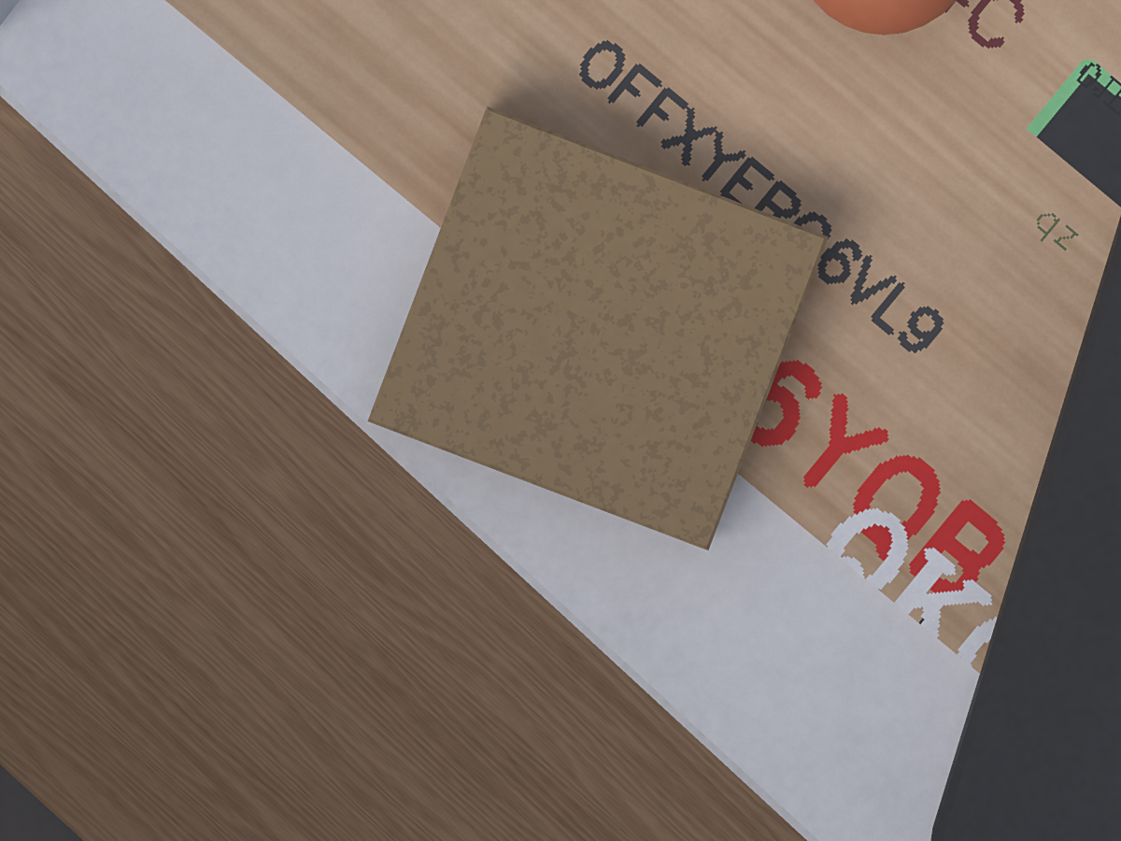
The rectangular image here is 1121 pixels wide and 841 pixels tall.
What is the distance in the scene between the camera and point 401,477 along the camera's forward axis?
1.877m

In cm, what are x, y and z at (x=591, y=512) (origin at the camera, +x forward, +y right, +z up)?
(103.8, 0.8, -2.2)

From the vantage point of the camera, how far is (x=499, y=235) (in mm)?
1009

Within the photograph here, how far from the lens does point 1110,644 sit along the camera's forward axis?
1.030 metres

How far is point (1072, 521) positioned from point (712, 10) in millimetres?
150

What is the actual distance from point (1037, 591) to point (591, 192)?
14.4cm

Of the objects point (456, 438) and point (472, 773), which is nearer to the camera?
point (456, 438)

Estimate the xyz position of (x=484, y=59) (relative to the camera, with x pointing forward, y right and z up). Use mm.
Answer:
(1033, -18, 87)

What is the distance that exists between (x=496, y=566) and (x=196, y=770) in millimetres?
158

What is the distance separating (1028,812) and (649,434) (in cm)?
13.0

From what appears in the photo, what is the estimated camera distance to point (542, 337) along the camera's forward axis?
1010mm

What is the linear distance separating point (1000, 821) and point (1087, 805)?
0.021 metres

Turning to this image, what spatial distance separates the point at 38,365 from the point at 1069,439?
0.913m

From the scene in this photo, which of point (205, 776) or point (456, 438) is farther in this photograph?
point (205, 776)

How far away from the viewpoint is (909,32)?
1.034 meters

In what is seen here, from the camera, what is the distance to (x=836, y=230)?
103.6 cm

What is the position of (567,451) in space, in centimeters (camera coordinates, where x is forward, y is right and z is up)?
(101.1, 0.2, -0.7)

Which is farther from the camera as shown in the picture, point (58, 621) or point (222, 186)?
point (58, 621)

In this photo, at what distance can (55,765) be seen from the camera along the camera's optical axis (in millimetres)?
1878

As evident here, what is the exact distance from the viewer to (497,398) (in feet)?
3.314

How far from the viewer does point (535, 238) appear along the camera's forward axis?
3.310 ft
